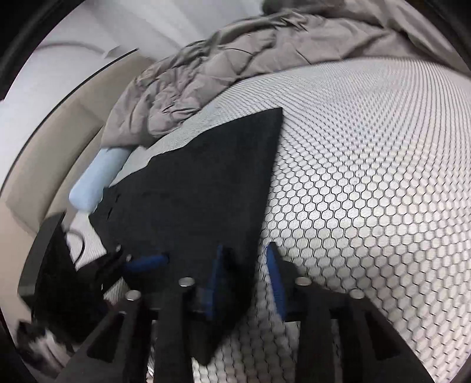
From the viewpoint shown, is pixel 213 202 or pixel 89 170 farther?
pixel 89 170

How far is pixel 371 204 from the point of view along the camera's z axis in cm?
12.9

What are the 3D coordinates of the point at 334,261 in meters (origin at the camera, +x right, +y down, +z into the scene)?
(0.069, 0.046, 0.121)

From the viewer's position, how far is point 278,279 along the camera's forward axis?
91 millimetres

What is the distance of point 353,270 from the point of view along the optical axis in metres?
0.110

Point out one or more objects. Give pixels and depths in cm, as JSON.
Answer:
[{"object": "pale blue roll", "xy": [97, 179], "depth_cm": 61.3}, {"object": "pants", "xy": [200, 182], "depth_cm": 24.3}, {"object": "honeycomb cover", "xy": [367, 177], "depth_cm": 14.4}]

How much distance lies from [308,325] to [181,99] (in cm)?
70.8

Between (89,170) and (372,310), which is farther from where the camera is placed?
(89,170)

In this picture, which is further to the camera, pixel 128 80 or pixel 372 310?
pixel 128 80

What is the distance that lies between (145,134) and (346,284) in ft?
2.484

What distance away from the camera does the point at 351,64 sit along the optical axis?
289 millimetres

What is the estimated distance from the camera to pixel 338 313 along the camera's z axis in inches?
2.69

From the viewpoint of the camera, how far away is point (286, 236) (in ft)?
0.505

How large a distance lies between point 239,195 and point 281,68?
1.510 ft

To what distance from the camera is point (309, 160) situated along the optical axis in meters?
0.189

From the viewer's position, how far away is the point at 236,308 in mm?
136

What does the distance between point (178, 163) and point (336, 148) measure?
242mm

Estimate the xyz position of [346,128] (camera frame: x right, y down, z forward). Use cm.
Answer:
(13.0, -9.1, 19.0)
